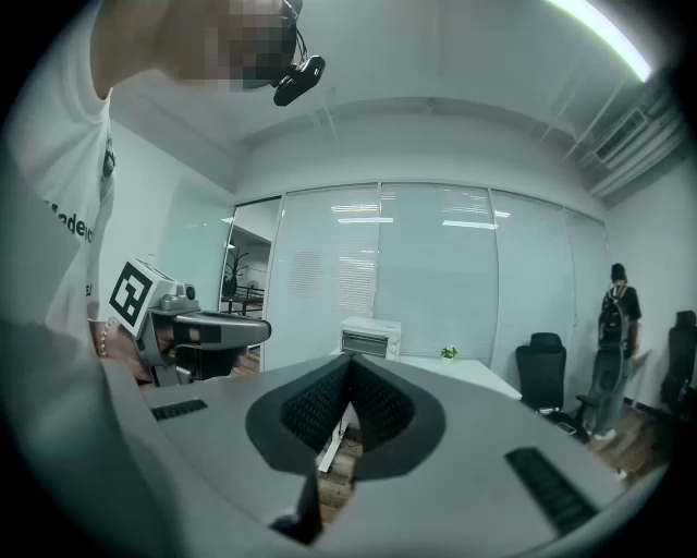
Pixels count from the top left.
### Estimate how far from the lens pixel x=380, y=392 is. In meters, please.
0.072 meters

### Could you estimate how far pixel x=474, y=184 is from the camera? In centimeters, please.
120.7 centimeters

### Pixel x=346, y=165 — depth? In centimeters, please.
154.6 centimeters

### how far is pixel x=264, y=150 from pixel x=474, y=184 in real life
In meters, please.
2.714 meters

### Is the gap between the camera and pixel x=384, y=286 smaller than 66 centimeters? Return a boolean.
false

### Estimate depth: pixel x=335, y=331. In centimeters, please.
135.3 centimeters

